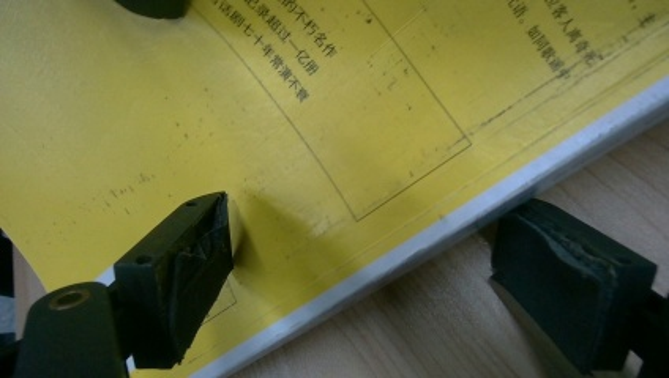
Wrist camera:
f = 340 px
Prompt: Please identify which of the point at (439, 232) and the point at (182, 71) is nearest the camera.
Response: The point at (439, 232).

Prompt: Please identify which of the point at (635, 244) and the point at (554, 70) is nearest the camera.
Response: The point at (554, 70).

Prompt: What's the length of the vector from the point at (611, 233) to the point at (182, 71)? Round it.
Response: About 13 centimetres apart.

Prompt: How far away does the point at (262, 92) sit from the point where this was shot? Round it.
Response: Estimated at 9 centimetres.

